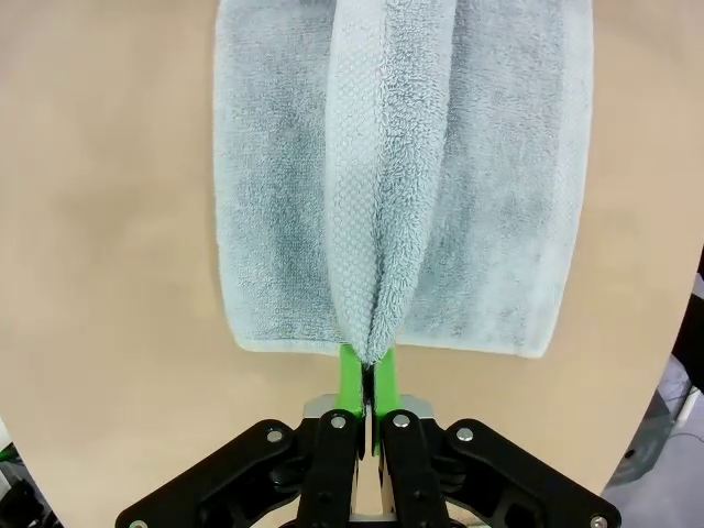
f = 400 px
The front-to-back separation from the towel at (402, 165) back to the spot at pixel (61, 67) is 4.7 centimetres.
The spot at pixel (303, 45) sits 16.0 centimetres from the camera.
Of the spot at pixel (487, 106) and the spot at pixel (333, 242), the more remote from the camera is the spot at pixel (487, 106).
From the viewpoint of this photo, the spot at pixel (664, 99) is 16.0 centimetres away.
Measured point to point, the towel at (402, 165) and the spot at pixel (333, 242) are 3.4 centimetres apart.
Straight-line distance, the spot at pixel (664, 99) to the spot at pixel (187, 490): 27.5 centimetres.
